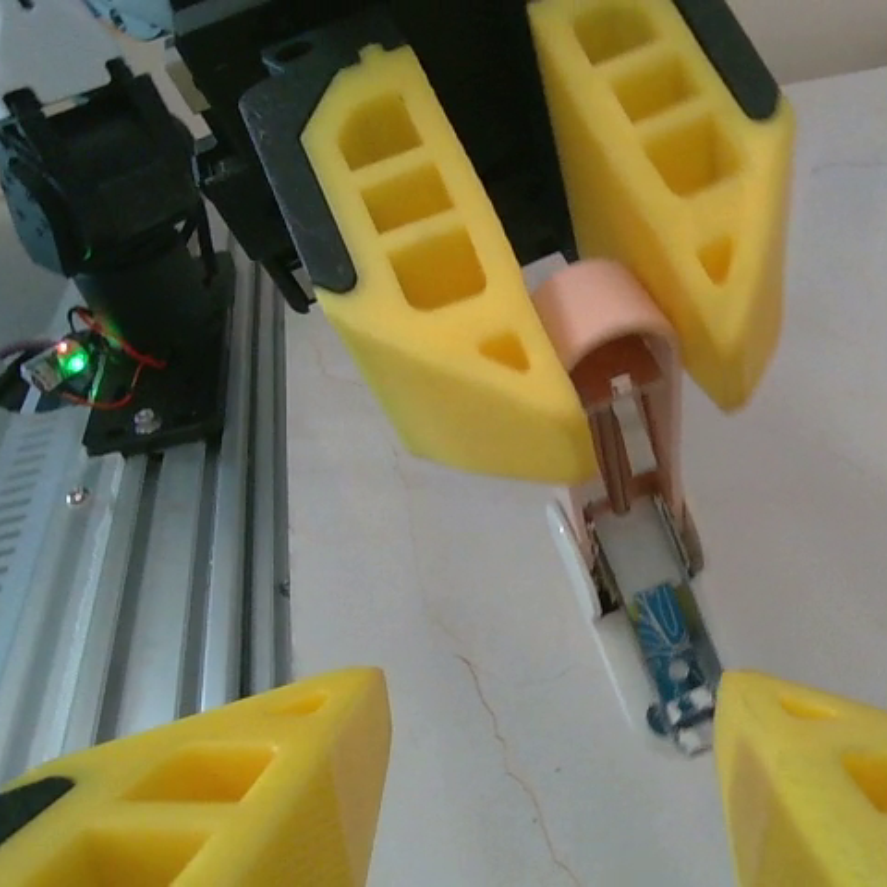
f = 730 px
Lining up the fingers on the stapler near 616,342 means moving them 9 mm to the right and 38 mm up.
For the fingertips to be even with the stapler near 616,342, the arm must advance 32 mm.
